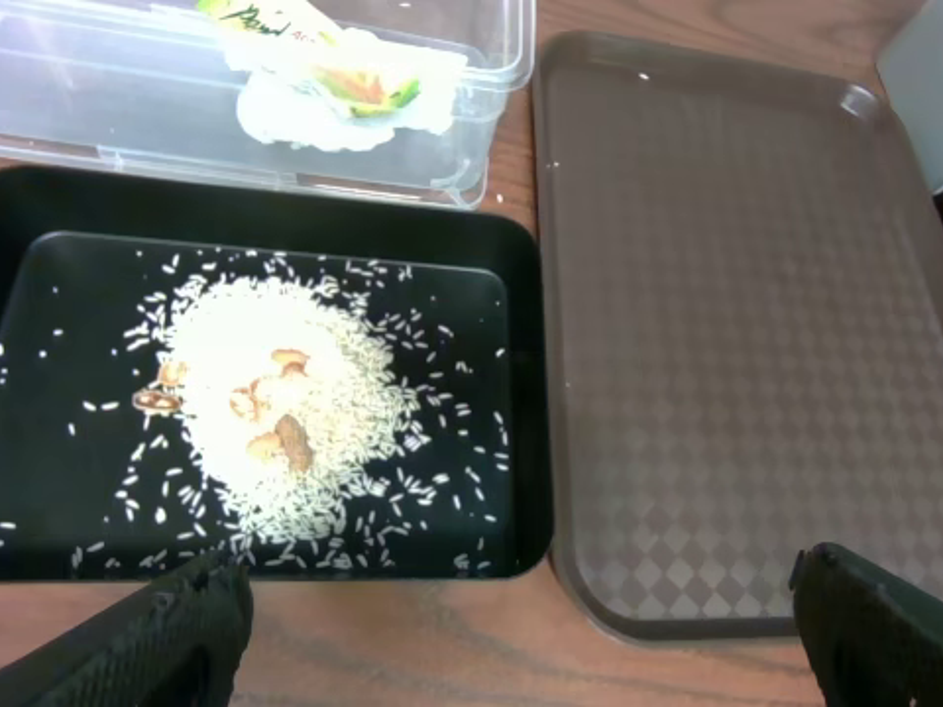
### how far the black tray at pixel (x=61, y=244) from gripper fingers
Something like 33.8 centimetres.

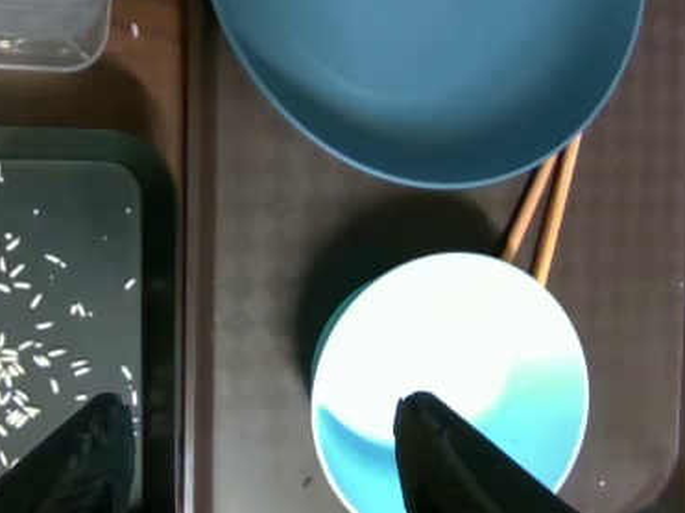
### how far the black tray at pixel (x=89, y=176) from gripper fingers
Something like 17.4 centimetres.

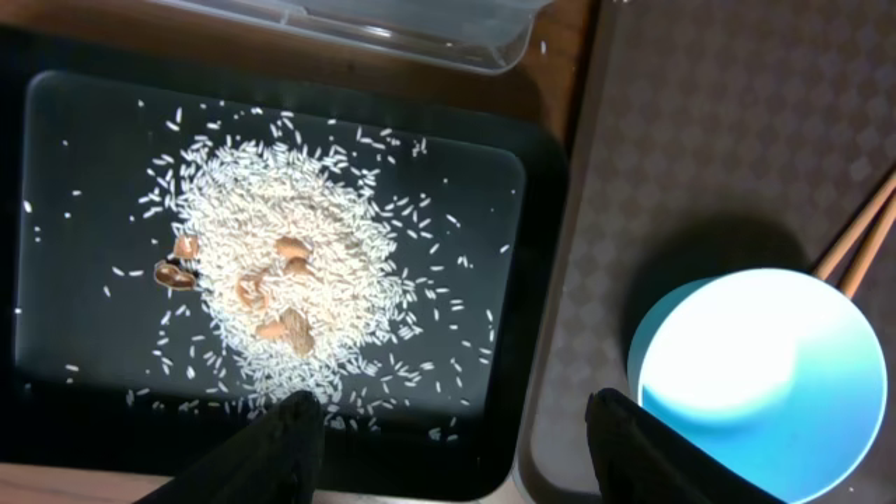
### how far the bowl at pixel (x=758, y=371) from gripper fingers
Something like 24.5 centimetres.

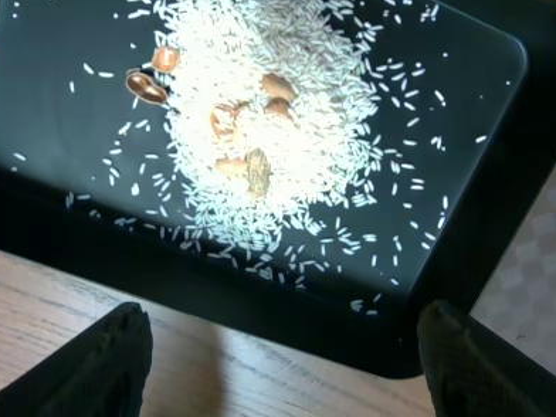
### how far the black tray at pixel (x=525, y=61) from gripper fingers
Something like 19.9 centimetres.

